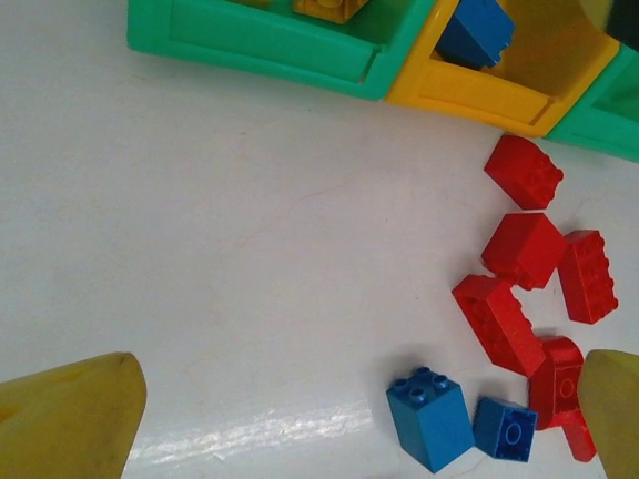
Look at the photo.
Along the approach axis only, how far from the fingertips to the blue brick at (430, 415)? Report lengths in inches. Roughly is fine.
About 4 in
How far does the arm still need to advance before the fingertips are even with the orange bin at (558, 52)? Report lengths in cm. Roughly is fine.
About 21 cm
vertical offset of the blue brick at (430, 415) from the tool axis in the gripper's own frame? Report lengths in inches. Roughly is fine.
Down: 5 in
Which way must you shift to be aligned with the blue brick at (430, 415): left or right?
Right
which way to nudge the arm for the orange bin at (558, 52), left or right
Right
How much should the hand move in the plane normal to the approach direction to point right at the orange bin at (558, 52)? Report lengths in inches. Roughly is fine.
Right: 5 in; up: 2 in
